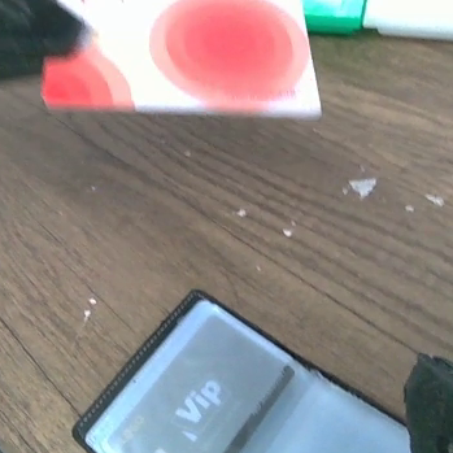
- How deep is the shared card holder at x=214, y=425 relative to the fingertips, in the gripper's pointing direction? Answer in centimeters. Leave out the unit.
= 10.3
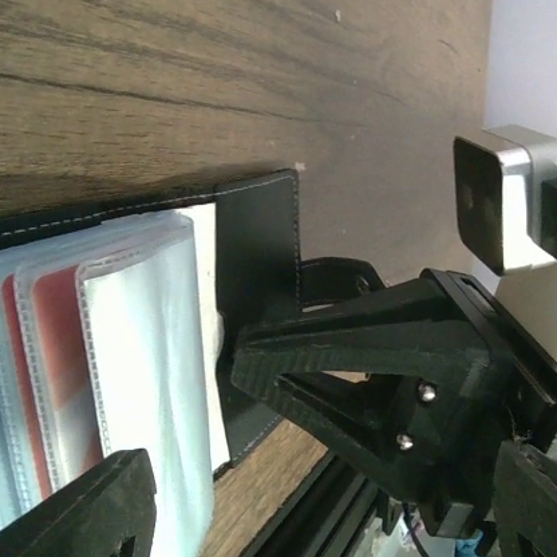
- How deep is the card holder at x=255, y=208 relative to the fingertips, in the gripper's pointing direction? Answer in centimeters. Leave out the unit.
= 11.1
